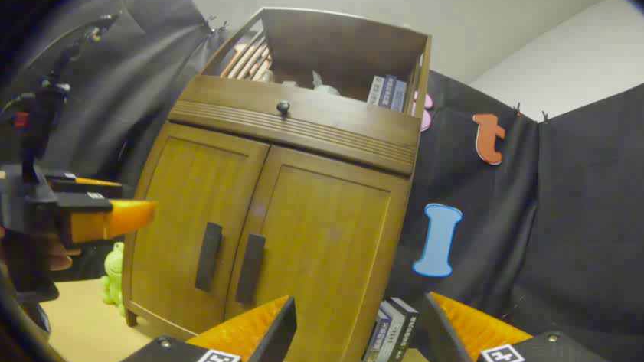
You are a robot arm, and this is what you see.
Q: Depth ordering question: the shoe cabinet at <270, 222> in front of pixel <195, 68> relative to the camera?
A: Yes
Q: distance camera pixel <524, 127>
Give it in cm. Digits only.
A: 91
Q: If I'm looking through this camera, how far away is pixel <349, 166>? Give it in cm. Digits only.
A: 45
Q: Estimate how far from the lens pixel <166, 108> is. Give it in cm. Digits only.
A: 83
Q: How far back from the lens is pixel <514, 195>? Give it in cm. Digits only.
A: 81
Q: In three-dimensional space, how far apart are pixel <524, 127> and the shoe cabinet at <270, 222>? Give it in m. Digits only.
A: 1.28
